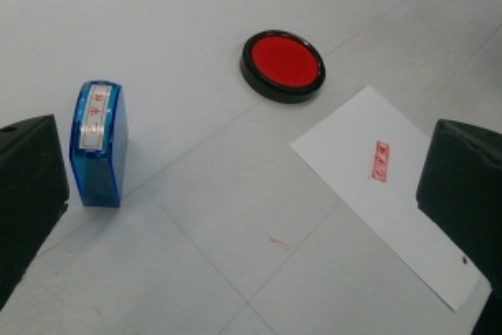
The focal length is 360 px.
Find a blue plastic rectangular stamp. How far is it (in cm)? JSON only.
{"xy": [99, 124], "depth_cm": 16.7}
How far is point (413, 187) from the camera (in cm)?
26.3
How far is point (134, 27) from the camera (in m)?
0.284
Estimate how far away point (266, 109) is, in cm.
27.0
